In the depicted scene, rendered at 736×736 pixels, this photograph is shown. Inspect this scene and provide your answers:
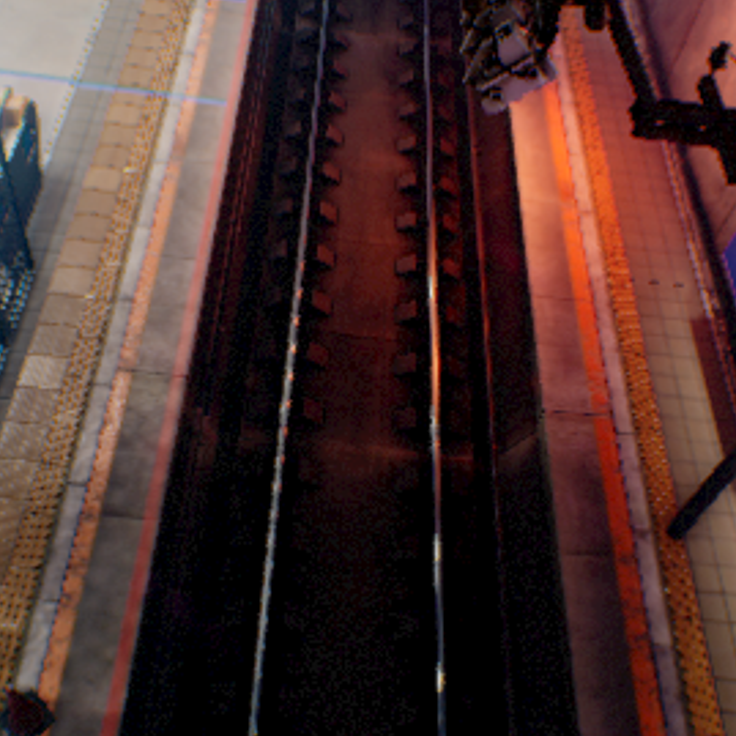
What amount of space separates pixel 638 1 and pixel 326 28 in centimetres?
611

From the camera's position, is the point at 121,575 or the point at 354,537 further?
the point at 354,537

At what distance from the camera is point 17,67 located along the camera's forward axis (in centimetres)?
1401

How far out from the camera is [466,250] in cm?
1483

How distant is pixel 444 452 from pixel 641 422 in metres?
2.63

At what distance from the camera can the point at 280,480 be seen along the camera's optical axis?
10977mm

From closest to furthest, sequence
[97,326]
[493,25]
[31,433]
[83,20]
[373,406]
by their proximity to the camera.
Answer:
[493,25] → [31,433] → [97,326] → [373,406] → [83,20]

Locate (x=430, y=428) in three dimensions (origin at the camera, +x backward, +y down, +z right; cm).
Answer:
(-1201, 86, 87)

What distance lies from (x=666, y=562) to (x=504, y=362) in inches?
152

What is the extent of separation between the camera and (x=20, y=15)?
14868 millimetres

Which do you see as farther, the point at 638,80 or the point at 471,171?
the point at 471,171

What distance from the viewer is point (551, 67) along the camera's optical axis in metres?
5.21

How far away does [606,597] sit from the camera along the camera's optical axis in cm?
956

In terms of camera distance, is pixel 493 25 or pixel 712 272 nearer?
pixel 493 25

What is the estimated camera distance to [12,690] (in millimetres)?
7408

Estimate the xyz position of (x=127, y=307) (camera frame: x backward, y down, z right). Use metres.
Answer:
(-11.29, -0.74, -3.09)

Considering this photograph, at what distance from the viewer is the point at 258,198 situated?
1499 cm

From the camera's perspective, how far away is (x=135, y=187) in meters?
12.7

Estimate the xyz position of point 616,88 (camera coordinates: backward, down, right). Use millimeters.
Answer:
(-15807, -4905, 4424)

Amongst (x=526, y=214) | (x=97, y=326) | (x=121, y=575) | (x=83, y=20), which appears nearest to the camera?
(x=121, y=575)

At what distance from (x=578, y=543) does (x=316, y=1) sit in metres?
13.4

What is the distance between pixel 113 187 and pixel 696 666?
9774 millimetres

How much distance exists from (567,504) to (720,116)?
554 cm
